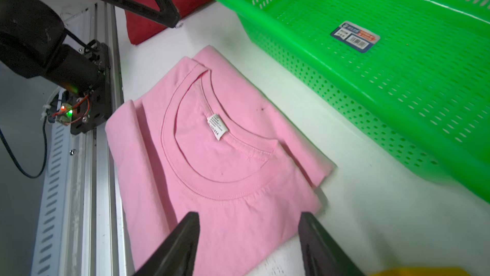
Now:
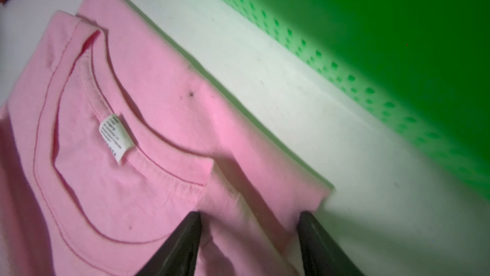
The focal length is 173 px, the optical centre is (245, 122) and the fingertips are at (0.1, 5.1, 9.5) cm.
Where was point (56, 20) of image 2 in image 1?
[183, 61]
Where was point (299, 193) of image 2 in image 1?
[319, 165]
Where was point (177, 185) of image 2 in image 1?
[254, 152]
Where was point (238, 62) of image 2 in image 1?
[288, 97]
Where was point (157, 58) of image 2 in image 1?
[241, 89]
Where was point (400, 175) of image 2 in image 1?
[373, 161]
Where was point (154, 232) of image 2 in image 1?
[237, 176]
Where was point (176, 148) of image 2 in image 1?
[254, 134]
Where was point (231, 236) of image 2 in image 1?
[284, 178]
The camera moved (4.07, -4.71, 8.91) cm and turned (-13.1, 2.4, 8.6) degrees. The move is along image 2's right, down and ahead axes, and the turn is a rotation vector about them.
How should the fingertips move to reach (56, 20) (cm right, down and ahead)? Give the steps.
In image 1: (183, 61)
Lens distortion: small
Without the rotation = (183, 61) rotated by (13.1, -2.4, -8.6) degrees = (154, 23)
Disparity in x = 154 - 56 = 98 px
Pixels from centre = 154 - 245 = -91 px
Depth = (focal length * move right - pixels from centre * move ahead) / disparity = (173 * 4.07 - (-91) * 8.91) / 98 = (704.11 - (-810.81)) / 98 = 1514.92 / 98 = 15.5 cm
Right of the camera: about -16.9 cm
Down from the camera: about -8.5 cm
Offset = (right, down, depth) - fingertips = (-16.9, -8.5, 15.5) - (0.1, 5.1, 9.5) = (-17.0, -13.6, 6.0) cm
Would closing now pinch that exact spot? no
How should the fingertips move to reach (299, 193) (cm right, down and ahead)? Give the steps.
In image 1: (319, 165)
Lens distortion: small
Without the rotation = (319, 165) rotated by (13.1, -2.4, -8.6) degrees = (311, 114)
Disparity in y = 114 - 193 = -79 px
Pixels from centre = 114 - 122 = -8 px
Depth = (focal length * move down - pixels from centre * move ahead) / disparity = (173 * (-4.71) - (-8) * 8.91) / (-79) = (-814.83 - (-71.28)) / (-79) = -743.55 / (-79) = 9.4 cm
Right of the camera: about 3.0 cm
Down from the camera: about 3.6 cm
Offset = (right, down, depth) - fingertips = (3.0, 3.6, 9.4) - (0.1, 5.1, 9.5) = (2.9, -1.5, -0.1) cm
Would closing now pinch that exact spot? maybe
